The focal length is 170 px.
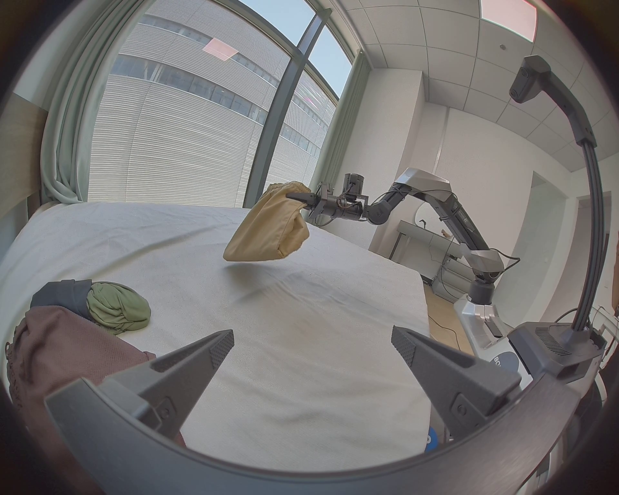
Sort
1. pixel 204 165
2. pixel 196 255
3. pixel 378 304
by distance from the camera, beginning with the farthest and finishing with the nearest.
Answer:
pixel 204 165 → pixel 378 304 → pixel 196 255

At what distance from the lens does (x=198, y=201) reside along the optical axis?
1.160 meters

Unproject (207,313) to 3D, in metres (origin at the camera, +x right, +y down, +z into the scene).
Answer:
(-0.201, 0.131, 0.288)

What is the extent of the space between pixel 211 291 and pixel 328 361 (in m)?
0.293

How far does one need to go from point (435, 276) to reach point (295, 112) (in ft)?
9.737

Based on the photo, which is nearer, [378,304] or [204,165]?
[378,304]

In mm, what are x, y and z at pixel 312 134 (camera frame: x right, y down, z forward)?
(47, -1352, 1773)

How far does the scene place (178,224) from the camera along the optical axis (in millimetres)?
608

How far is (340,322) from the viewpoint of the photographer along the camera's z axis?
0.396m

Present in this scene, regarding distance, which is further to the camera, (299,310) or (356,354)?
(299,310)

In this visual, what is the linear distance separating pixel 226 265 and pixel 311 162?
187.8 cm

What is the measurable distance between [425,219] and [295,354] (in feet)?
9.070

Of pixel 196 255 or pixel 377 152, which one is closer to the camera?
pixel 196 255

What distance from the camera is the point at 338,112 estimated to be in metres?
1.687

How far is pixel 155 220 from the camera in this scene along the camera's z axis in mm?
557

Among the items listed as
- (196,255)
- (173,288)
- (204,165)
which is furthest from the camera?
(204,165)

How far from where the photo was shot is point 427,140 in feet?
6.813

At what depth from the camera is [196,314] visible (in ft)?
0.900

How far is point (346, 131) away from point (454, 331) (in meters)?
2.652

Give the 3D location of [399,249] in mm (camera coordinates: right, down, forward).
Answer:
(1463, 31, 2492)

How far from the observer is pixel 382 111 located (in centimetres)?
175.1

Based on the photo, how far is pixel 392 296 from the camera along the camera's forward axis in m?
0.613

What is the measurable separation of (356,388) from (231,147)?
5.293ft
